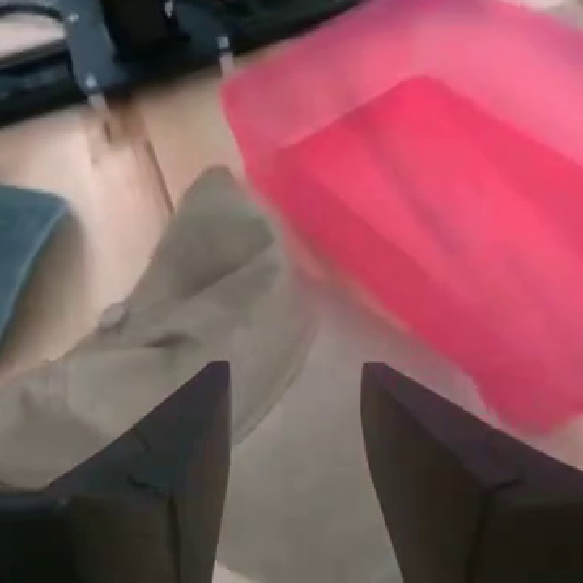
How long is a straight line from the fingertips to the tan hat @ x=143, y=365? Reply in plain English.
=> The distance from the fingertips to the tan hat @ x=143, y=365 is 14.1 centimeters.
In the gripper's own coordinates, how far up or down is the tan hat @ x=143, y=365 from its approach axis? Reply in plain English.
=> For the arm to point straight at the tan hat @ x=143, y=365, its up/down shift in the gripper frame is 5.7 centimeters down.
